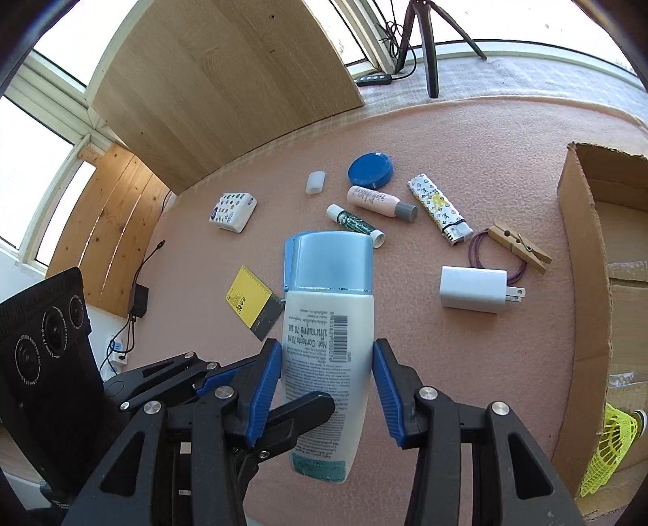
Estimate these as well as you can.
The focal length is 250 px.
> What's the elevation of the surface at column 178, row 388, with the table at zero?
About 0.123 metres.
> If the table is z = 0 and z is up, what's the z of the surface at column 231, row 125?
About 0.070 metres.
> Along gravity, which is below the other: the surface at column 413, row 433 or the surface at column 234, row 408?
The surface at column 413, row 433.
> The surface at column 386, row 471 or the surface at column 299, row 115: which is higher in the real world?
The surface at column 299, row 115.
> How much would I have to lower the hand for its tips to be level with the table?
About 0.077 metres.
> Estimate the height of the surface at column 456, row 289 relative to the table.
About 0.034 metres.
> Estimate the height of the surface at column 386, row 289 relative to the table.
About 0.000 metres.
